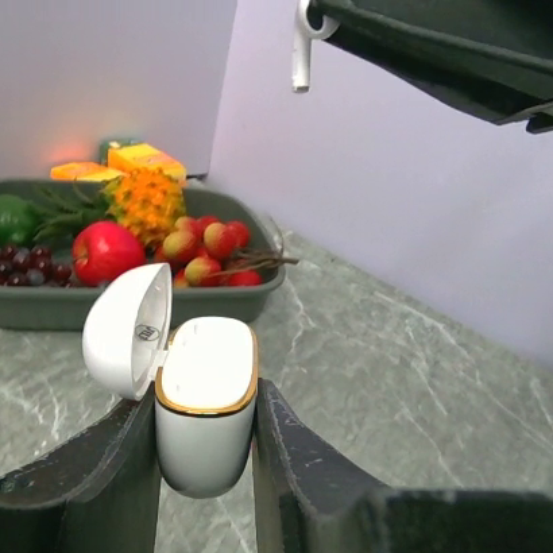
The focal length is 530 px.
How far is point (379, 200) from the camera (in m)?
0.77
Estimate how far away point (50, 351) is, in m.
0.52
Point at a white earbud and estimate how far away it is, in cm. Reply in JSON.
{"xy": [305, 34], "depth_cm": 16.4}
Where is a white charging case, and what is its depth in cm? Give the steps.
Pixel: (202, 371)
Edges: (118, 277), (246, 458)
Size in pixels = sqrt((246 - 118)^2 + (458 - 277)^2) = 222 px
True size: about 5.1 cm
Depth = focal length * true size / size in pixels = 530 * 5.1 / 222 = 12.2 cm
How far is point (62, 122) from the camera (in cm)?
73.5
